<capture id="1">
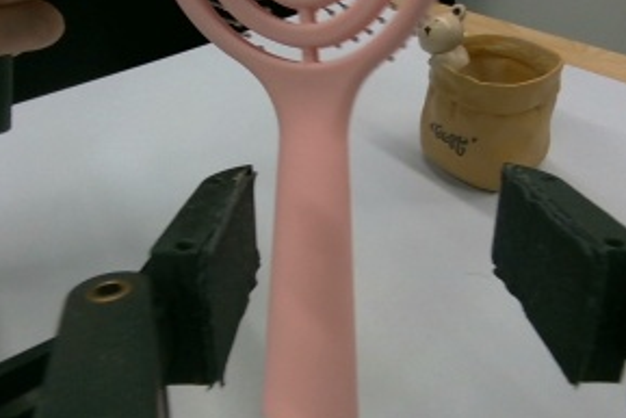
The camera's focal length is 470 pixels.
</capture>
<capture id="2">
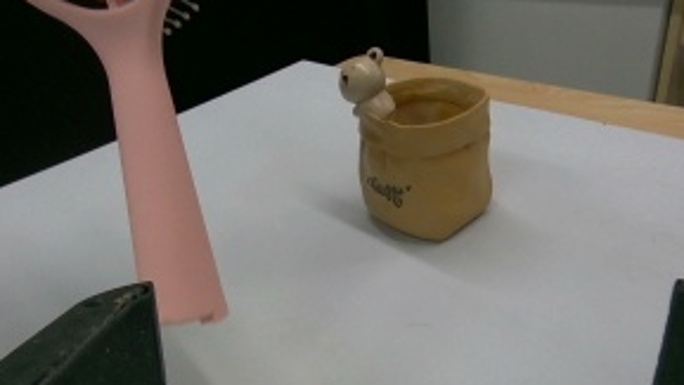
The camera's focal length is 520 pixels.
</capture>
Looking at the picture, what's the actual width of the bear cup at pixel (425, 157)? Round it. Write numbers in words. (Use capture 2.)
seven centimetres
